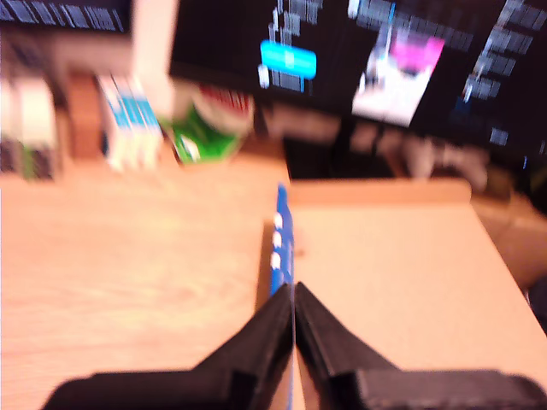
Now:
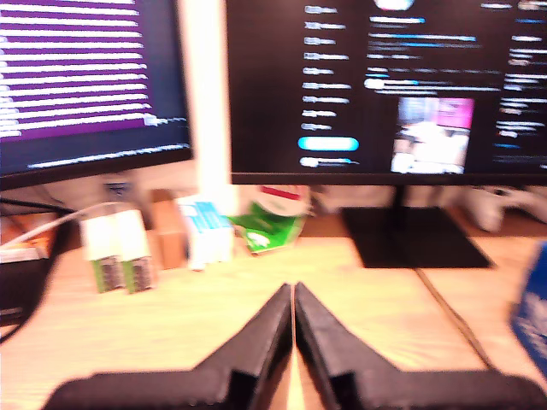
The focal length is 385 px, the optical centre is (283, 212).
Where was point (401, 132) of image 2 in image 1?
[367, 61]
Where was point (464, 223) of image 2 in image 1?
[399, 172]
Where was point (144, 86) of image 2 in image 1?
out of view
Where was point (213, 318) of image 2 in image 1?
[127, 225]
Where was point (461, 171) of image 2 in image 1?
[410, 118]
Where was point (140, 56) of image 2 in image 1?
out of view
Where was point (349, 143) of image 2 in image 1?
[311, 60]
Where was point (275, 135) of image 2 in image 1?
[230, 28]
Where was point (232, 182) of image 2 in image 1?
[170, 74]
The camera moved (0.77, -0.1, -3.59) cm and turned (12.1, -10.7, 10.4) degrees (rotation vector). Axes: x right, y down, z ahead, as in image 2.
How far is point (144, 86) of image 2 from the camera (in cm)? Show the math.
In image 1: out of view, so can't triangulate
Depth ≈ 48.0 cm
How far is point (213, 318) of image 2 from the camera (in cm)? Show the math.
In image 1: (127, 225)
Lens distortion: small
Corrected for the turn = (127, 225) rotated by (-12.1, 10.7, -10.4) degrees = (214, 326)
Shift in y = 326 - 318 = 8 px, too small to triangulate
Depth ≈ 43.5 cm
